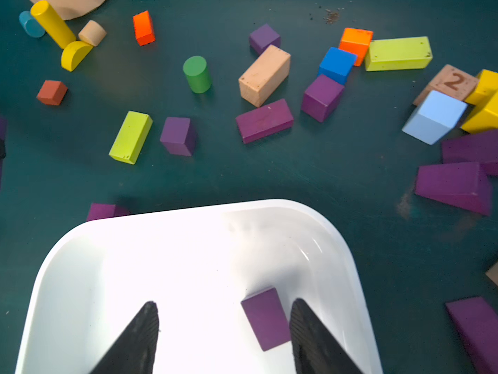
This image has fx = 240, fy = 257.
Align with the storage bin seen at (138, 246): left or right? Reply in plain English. I'm going with left.
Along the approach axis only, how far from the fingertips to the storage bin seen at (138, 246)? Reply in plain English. Close to 13.1 centimeters.
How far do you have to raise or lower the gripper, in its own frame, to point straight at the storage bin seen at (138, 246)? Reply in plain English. It's 7.7 centimeters down.
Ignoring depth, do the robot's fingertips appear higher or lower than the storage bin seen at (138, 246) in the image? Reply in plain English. The robot's fingertips are lower in the image.
